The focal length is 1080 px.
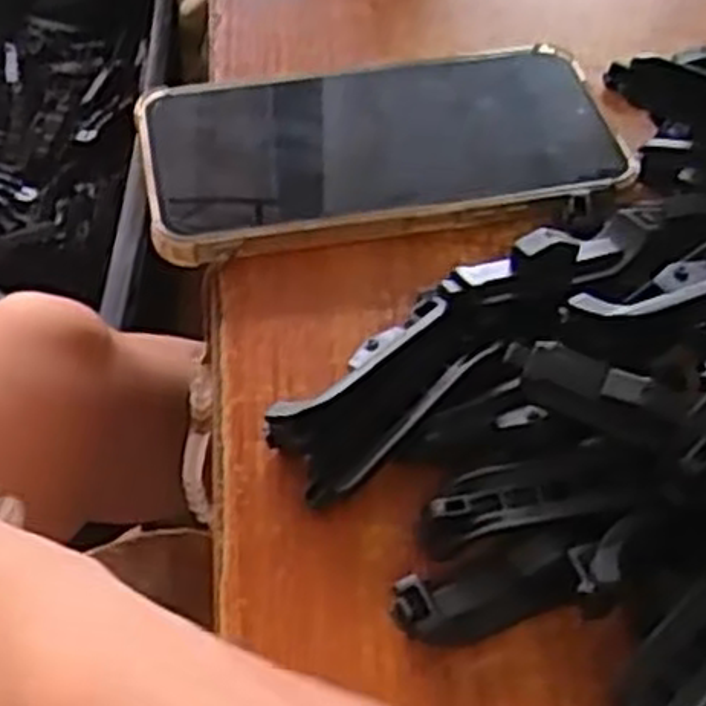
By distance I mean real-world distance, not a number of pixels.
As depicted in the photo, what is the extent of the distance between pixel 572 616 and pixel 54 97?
750 mm

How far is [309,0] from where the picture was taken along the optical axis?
44.6cm

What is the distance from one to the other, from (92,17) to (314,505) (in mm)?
822

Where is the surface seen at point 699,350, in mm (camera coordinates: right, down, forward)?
(93, -1, 299)

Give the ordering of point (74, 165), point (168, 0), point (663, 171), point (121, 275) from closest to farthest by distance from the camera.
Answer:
point (663, 171), point (121, 275), point (74, 165), point (168, 0)

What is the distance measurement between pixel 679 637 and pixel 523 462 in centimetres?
5.7

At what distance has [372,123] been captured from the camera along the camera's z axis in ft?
1.263

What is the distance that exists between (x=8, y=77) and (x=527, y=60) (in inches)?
25.68

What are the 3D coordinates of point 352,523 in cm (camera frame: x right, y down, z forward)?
(0.0, 4.6, 30.3)

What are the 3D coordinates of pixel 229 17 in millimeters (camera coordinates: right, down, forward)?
(-51, -140, 439)

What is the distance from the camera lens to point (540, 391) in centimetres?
29.6

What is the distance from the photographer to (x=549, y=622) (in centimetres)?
29.0

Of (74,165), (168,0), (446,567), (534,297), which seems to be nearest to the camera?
(446,567)

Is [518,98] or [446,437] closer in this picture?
[446,437]

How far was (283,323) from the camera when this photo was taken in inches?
13.47

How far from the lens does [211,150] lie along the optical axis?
1.230 ft

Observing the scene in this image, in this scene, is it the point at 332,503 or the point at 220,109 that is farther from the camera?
the point at 220,109

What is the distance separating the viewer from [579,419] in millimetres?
296

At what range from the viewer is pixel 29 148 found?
86.9 centimetres

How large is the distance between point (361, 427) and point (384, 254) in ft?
0.261

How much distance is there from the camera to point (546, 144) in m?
0.390

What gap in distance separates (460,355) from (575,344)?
1.27 inches

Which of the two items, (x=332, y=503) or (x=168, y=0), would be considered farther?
(x=168, y=0)
